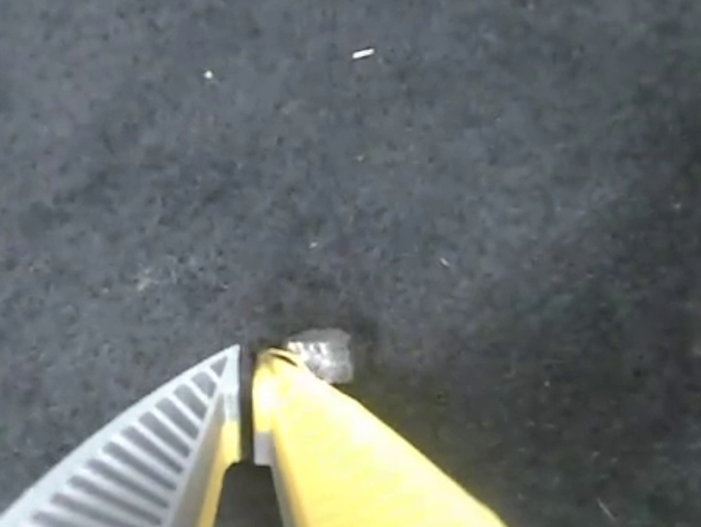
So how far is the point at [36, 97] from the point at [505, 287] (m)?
0.082 m
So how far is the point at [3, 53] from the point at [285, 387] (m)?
0.068 m
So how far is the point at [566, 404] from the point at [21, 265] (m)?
0.095 m
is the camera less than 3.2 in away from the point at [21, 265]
no
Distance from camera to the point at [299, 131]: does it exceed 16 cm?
no
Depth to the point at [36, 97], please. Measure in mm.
108 mm
